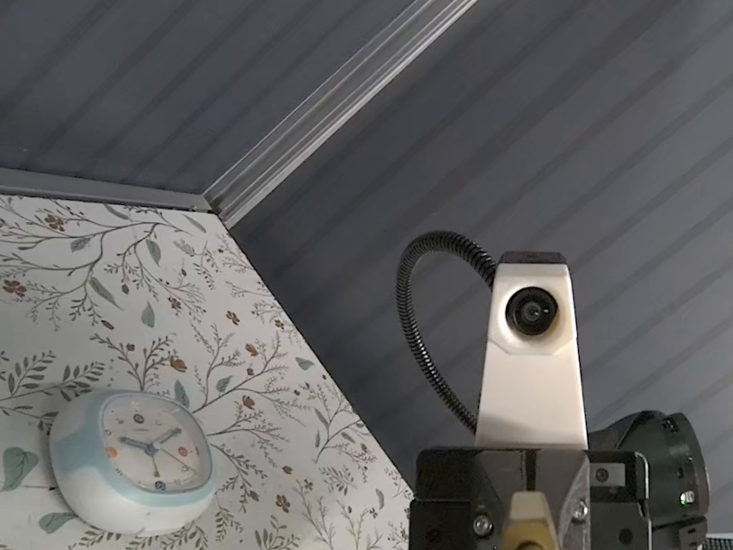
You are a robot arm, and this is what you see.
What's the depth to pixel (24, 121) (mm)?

Roughly 605 mm from the viewpoint.

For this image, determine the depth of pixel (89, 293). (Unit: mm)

571 mm or so.

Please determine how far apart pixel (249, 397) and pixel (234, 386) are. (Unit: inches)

Looks like 0.7 in.

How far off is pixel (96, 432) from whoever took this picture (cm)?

Close to 43.4 cm.

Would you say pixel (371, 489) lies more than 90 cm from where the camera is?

no

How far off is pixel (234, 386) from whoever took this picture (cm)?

About 62.5 cm.

